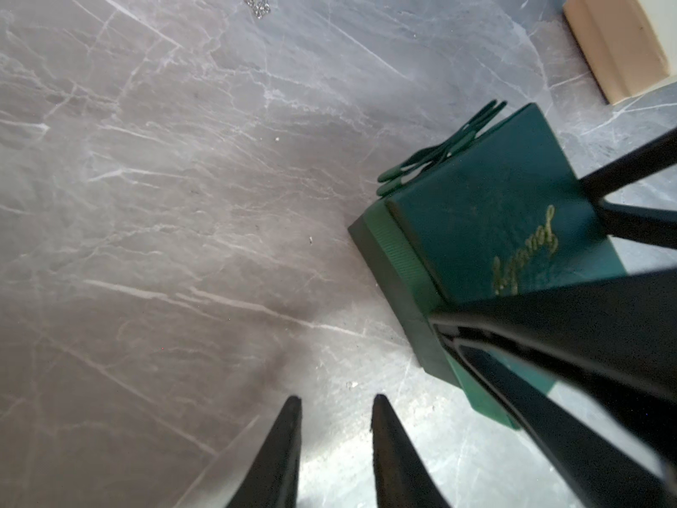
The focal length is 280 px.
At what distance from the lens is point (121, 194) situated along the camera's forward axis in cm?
12.7

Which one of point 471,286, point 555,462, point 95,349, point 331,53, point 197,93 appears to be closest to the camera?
point 555,462

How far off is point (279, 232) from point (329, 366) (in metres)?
0.066

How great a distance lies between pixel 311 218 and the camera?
0.482ft

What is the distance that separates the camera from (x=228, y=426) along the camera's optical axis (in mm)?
125

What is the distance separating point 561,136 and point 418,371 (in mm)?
184

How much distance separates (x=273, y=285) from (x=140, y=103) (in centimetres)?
10.3

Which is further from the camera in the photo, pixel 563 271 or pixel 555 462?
pixel 563 271

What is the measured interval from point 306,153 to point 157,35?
9.1cm

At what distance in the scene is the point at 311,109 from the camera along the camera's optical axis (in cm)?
15.6

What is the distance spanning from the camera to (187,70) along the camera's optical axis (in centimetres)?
14.2

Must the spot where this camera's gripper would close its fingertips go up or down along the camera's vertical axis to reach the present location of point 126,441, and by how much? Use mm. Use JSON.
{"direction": "down", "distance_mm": 21}

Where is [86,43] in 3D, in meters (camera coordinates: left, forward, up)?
(0.119, 0.132, 0.093)

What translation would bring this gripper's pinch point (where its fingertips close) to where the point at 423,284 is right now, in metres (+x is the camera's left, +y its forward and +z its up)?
(-0.029, 0.001, 0.039)

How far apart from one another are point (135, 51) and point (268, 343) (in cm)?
14.8

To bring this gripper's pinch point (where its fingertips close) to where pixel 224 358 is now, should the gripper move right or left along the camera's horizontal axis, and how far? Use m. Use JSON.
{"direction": "left", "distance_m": 0.051}

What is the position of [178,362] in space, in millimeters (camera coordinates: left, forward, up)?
(69, 123, -44)

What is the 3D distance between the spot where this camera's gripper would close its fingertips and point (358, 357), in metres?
0.047

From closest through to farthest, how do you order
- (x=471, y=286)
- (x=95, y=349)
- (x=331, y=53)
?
(x=471, y=286)
(x=95, y=349)
(x=331, y=53)

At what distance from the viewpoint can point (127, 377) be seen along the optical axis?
0.118 metres

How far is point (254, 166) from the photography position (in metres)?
0.144

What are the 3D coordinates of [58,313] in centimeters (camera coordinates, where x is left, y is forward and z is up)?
(11.3, 11.6, -2.3)

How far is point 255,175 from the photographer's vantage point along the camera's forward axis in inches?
5.63

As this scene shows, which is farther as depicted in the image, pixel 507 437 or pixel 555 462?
pixel 507 437

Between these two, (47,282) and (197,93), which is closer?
(47,282)

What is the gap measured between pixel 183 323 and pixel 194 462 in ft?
0.175

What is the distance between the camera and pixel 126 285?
0.123m
